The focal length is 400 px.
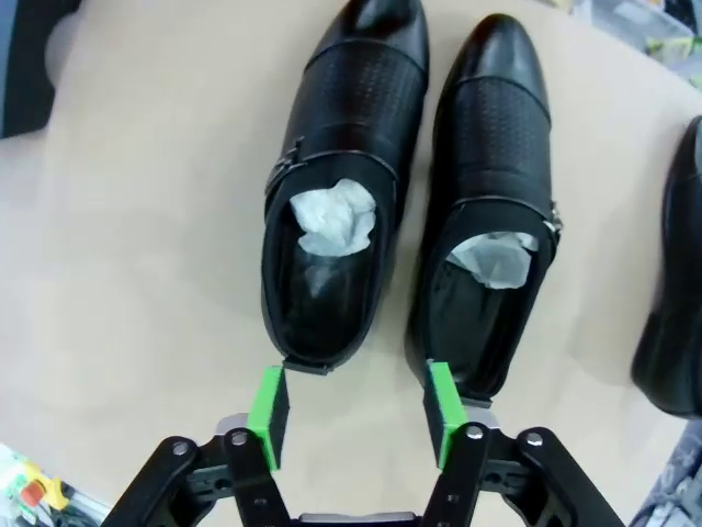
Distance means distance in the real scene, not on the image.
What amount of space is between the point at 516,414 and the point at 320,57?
0.324m

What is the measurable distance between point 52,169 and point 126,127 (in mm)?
95

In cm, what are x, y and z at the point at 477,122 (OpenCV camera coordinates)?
(7.7, -9.1, 22.3)

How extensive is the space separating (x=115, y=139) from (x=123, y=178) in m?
0.035

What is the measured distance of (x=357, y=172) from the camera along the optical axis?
0.193 metres

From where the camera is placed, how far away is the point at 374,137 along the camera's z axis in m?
0.203

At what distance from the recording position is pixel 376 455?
0.324 metres

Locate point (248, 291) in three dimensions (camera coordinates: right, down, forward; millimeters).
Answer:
(-80, 15, 303)

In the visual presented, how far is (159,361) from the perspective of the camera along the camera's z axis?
316mm

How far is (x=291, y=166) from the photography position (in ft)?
0.683

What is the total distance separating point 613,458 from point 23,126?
2.179 feet

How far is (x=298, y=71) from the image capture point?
0.896 feet

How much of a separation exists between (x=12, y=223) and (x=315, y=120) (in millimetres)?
340

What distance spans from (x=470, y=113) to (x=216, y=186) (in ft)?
0.628

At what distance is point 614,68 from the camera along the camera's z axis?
26.0cm

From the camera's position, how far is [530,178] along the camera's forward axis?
0.678 feet

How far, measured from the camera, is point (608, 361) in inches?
12.01

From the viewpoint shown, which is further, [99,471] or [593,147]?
[99,471]

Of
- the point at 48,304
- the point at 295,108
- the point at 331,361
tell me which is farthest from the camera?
the point at 48,304

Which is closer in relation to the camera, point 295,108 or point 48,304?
point 295,108

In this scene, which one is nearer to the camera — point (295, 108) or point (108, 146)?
point (295, 108)

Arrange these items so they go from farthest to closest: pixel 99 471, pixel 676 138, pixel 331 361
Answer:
pixel 99 471
pixel 676 138
pixel 331 361

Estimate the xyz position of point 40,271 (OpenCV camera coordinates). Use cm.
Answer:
(-30.6, 0.0, 30.5)
